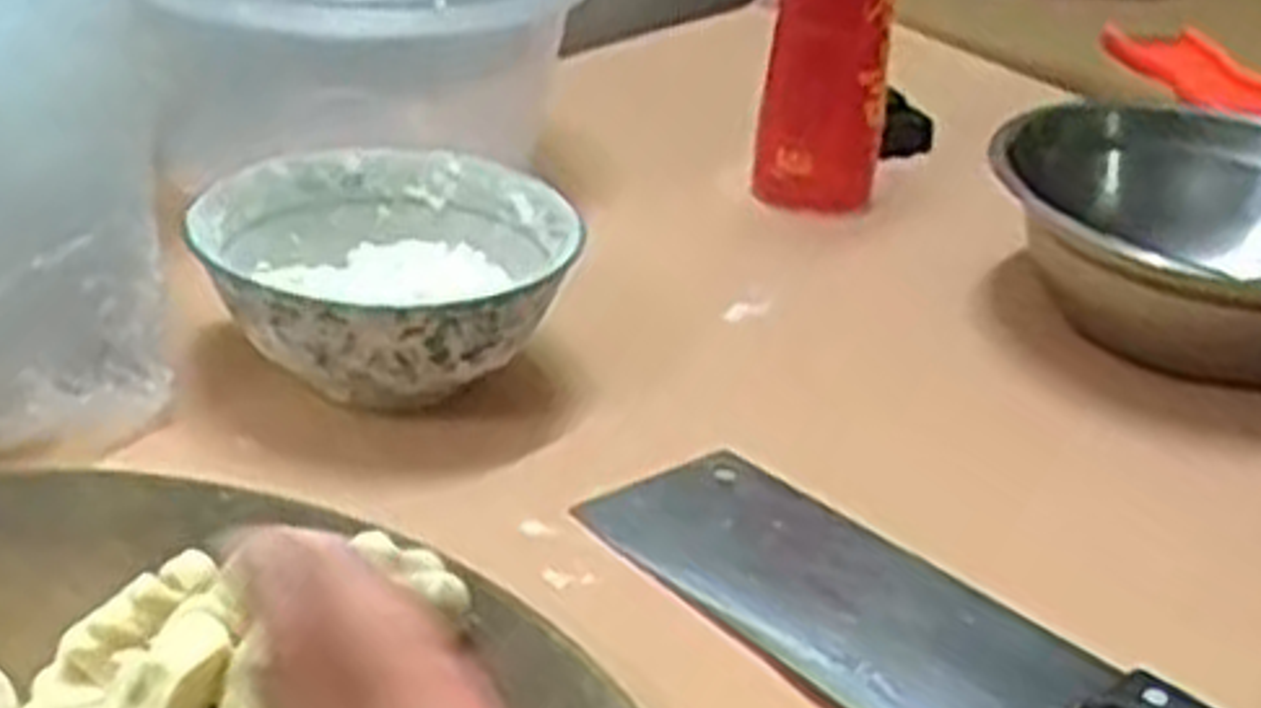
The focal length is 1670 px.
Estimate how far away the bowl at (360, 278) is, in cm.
65.3
